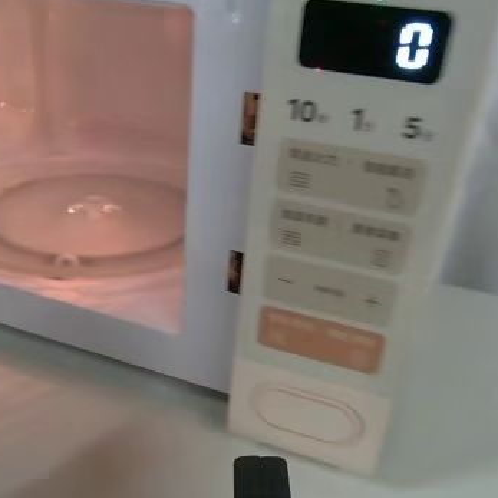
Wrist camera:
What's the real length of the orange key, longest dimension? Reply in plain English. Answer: close to 59 mm
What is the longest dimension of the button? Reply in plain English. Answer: around 57 mm
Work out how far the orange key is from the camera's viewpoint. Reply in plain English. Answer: The camera is 264 mm from the orange key.
